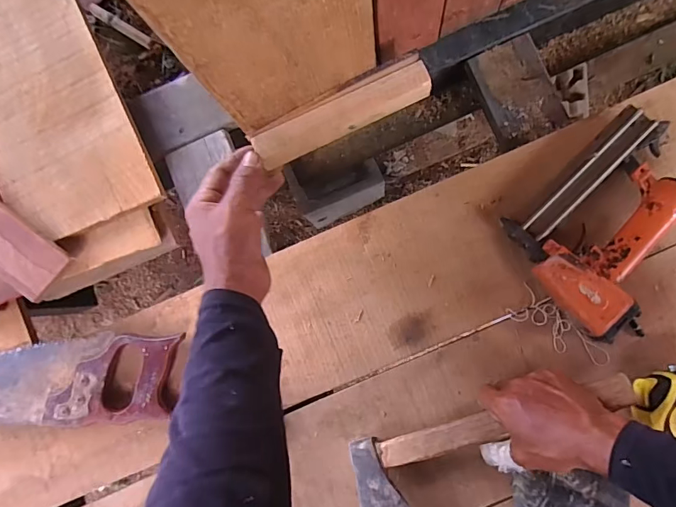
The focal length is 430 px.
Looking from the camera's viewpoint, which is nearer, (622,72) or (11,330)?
(11,330)

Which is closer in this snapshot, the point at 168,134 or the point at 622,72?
the point at 168,134

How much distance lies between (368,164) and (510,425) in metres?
0.797

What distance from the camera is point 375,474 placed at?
489 mm

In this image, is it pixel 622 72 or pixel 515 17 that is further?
pixel 622 72

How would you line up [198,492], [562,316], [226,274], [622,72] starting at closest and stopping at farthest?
[198,492] → [226,274] → [562,316] → [622,72]

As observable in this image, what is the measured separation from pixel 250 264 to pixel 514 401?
29.0 cm

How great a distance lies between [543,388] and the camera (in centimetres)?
42.0

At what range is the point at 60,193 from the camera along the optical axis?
569mm

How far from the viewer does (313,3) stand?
28.8 cm

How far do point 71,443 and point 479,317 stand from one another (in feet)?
1.749

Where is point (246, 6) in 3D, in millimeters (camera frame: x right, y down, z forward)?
(-54, -149, 267)

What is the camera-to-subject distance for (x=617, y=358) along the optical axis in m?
0.496

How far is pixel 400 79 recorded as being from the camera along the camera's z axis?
404 millimetres

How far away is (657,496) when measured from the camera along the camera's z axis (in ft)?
1.052

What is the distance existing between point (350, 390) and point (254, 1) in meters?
0.423

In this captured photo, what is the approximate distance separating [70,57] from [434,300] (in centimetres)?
56.0

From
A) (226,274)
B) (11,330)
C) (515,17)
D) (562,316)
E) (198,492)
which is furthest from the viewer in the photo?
(11,330)

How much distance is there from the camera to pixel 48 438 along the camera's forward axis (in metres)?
0.573

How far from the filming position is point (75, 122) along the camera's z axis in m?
0.577

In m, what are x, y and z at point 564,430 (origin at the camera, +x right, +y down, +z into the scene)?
(0.210, 0.164, 0.385)

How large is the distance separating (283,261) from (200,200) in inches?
6.69

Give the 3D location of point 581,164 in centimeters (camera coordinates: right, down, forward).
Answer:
(29.1, -10.6, 49.3)
